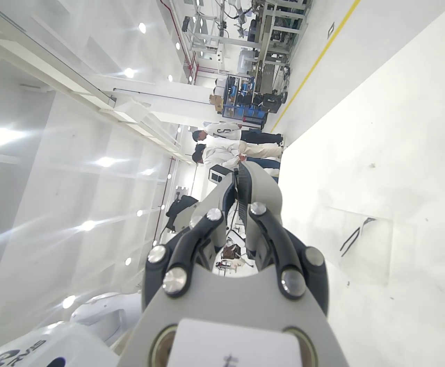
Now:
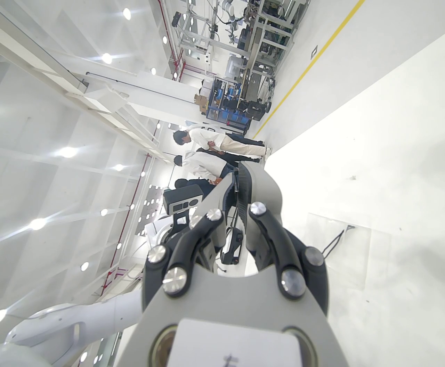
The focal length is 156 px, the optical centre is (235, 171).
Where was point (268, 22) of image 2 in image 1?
[278, 7]
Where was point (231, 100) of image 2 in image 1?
[245, 96]
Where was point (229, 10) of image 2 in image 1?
[236, 3]
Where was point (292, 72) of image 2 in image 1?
[308, 56]
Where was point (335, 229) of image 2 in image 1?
[354, 222]
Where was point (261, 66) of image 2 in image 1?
[274, 55]
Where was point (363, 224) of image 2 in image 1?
[385, 215]
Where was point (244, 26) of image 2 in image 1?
[254, 17]
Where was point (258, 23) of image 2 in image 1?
[267, 10]
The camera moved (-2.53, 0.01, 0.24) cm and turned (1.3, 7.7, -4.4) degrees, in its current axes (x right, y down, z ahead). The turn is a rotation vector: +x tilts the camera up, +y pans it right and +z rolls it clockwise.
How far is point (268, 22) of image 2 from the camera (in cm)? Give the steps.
In image 1: (278, 7)
Lens distortion: small
Corrected for the turn = (278, 7) rotated by (-1.3, -7.7, 4.4) degrees = (267, 22)
Shift in x = 267 - 268 = -1 px, too small to triangulate
Estimated depth: about 303.5 cm
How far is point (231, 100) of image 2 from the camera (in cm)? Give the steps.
In image 1: (245, 96)
Lens distortion: small
Corrected for the turn = (245, 96) rotated by (-1.3, -7.7, 4.4) degrees = (230, 101)
Shift in x = 230 - 231 = -1 px, too small to triangulate
Estimated depth: about 443.3 cm
